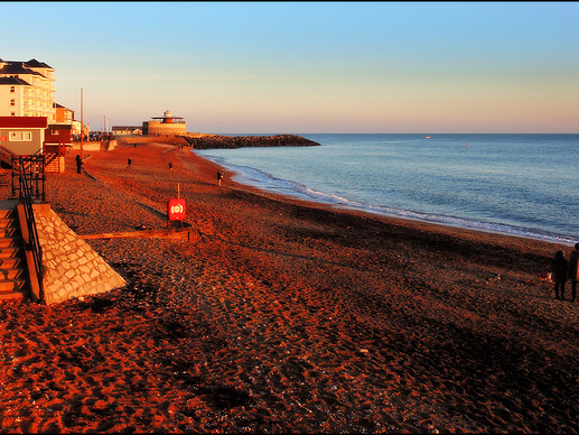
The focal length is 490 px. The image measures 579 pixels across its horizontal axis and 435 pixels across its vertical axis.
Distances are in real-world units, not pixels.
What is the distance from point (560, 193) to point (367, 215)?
2450 centimetres

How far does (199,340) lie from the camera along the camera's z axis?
7.88 meters

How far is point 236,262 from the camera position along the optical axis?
521 inches

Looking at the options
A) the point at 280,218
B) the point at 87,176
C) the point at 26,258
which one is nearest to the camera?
the point at 26,258

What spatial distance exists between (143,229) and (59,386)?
9.05 meters

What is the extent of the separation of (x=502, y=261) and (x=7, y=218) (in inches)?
621

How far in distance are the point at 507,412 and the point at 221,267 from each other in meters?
7.38

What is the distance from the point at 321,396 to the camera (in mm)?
6647

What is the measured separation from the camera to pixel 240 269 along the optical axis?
12.6 meters

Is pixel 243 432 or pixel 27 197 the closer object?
pixel 243 432

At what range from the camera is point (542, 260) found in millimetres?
18572

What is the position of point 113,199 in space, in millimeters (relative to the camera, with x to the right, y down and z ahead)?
(-7123, -747, 19583)

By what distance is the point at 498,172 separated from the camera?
64312 mm

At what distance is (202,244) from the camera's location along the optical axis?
1473cm

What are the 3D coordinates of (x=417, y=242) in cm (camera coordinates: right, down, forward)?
(509, 101, 1964)

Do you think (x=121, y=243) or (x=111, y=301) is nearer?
(x=111, y=301)

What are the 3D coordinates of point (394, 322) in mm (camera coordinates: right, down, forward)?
(2171, 2164, 10147)

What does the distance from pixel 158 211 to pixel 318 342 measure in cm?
1119

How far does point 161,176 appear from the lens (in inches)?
1473

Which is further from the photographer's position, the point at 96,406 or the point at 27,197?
the point at 27,197

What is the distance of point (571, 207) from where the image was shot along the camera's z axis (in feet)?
114

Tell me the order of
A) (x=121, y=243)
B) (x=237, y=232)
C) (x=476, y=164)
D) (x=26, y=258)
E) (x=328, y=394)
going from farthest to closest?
1. (x=476, y=164)
2. (x=237, y=232)
3. (x=121, y=243)
4. (x=26, y=258)
5. (x=328, y=394)

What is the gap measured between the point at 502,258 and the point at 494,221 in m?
11.5
